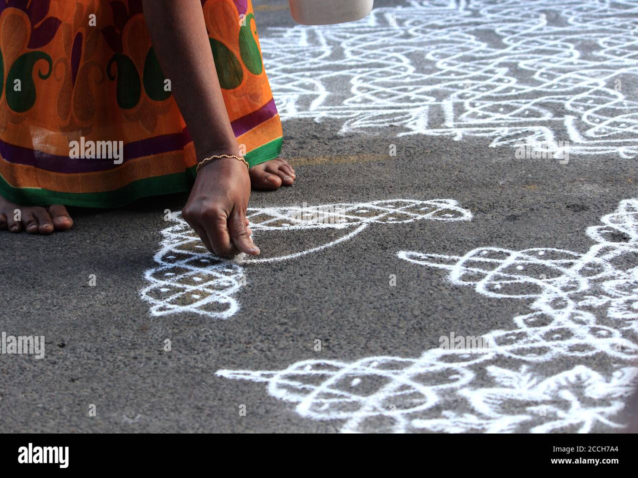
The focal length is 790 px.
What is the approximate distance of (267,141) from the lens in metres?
2.93

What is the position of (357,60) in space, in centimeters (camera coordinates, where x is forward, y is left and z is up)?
(457, -22, 103)

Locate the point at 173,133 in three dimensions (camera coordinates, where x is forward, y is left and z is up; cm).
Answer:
(272, 50, 36)

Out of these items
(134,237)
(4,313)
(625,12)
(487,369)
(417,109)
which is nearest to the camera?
(487,369)

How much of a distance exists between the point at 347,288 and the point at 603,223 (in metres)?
0.86

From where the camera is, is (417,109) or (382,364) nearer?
(382,364)

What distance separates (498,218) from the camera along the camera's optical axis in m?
2.46

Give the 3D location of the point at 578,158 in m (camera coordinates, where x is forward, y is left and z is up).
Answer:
(2.91, -0.95, 0.29)

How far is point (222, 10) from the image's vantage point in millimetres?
2713

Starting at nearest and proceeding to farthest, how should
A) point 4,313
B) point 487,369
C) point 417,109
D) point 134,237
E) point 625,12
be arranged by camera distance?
point 487,369, point 4,313, point 134,237, point 417,109, point 625,12

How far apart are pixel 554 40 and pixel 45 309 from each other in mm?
3617

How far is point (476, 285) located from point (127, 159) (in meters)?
1.31

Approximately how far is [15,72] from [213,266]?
38.7 inches

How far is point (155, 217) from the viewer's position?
8.61 feet

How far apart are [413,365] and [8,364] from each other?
3.05 ft

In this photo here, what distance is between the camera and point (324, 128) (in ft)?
11.3

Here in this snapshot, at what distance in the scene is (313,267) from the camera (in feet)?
7.25

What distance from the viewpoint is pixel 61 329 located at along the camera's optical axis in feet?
6.44

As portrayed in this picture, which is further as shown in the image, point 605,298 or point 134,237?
point 134,237

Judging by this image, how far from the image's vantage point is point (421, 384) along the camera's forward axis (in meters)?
1.67

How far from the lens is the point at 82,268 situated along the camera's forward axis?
2285 millimetres

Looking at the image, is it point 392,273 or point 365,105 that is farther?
point 365,105

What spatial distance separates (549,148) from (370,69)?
1.59 m
